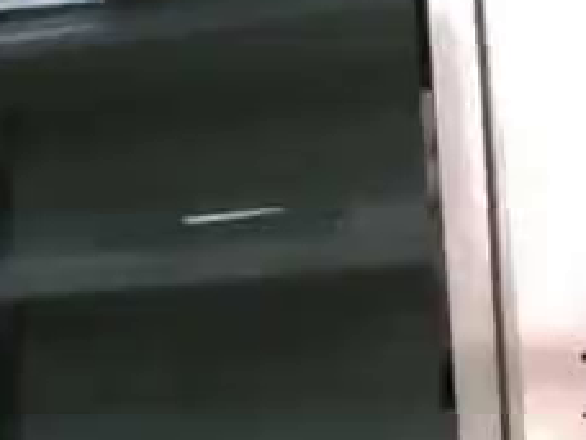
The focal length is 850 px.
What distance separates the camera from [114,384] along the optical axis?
161.8cm

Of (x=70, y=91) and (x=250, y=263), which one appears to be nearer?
(x=250, y=263)

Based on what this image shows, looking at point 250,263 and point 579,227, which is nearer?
point 250,263

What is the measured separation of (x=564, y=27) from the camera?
5.163 ft

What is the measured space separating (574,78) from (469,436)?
0.836 meters

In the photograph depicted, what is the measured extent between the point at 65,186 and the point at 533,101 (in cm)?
88.5

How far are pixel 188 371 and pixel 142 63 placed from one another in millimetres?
533

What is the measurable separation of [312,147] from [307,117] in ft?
0.182

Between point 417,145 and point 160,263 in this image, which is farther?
point 417,145

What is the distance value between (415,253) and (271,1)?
0.402 m

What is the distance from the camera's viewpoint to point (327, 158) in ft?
5.104

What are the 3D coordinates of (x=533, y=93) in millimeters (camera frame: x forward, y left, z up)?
(1574, -447, 237)

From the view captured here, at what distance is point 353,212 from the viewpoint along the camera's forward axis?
5.009 ft

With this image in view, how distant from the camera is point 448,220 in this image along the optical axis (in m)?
0.965

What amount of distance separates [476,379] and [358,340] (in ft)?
1.358

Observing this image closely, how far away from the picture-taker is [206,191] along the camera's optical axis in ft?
5.335

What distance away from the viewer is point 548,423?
1.441 metres

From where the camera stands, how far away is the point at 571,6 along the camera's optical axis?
5.167ft

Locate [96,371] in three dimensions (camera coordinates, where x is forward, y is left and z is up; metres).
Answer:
(1.633, 0.349, -0.279)

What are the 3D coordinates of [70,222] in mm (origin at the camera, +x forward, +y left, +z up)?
(1713, 400, -11)

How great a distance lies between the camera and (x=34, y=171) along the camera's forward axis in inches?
68.84
